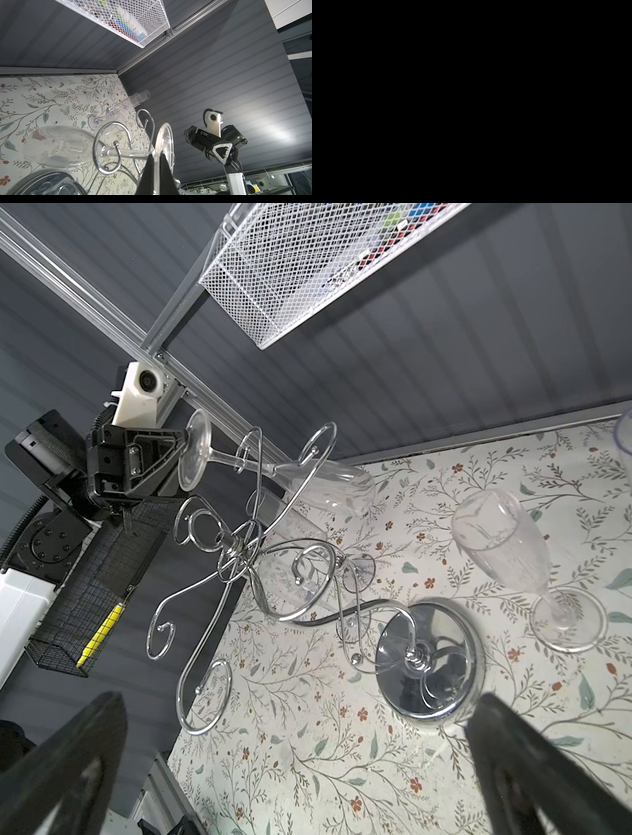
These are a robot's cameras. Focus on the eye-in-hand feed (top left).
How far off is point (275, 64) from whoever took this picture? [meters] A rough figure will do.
Close to 0.60 meters.
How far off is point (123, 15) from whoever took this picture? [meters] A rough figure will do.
Close to 0.26 meters.
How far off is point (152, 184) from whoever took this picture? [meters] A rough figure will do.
Close to 0.06 meters.
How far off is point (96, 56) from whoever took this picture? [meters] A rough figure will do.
Close to 0.54 meters.
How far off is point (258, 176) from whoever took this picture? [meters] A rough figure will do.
Close to 0.71 meters.
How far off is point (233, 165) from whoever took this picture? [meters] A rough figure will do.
Close to 0.42 meters.
